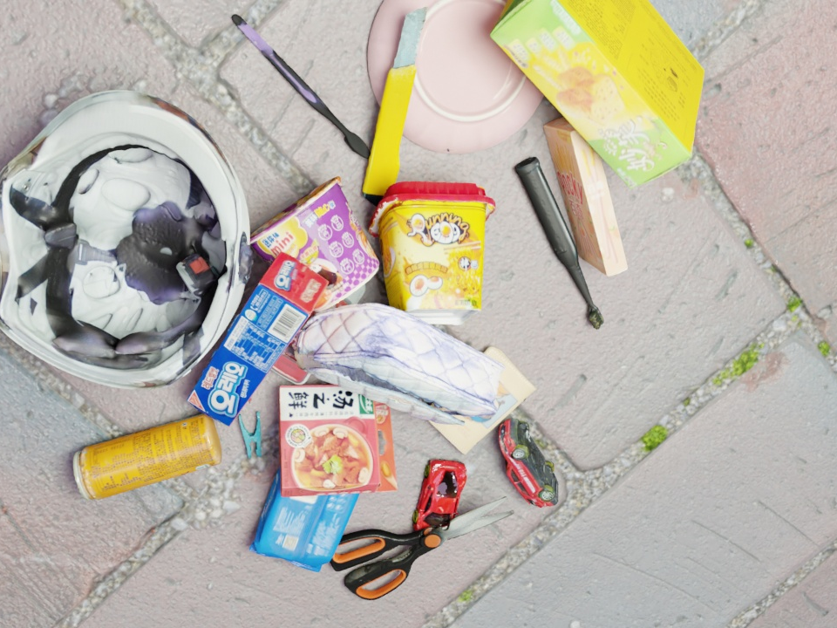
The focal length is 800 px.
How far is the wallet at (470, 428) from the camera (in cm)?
92.0
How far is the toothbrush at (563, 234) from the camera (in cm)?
87.9
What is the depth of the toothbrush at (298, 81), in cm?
79.3
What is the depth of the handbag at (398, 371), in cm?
80.9
